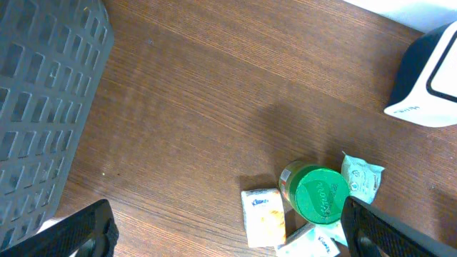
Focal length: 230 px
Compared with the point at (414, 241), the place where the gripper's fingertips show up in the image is higher.
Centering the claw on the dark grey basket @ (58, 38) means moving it 169mm left and 53mm up.
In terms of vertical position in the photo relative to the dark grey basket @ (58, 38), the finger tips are further down.
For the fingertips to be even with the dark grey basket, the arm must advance 172mm.
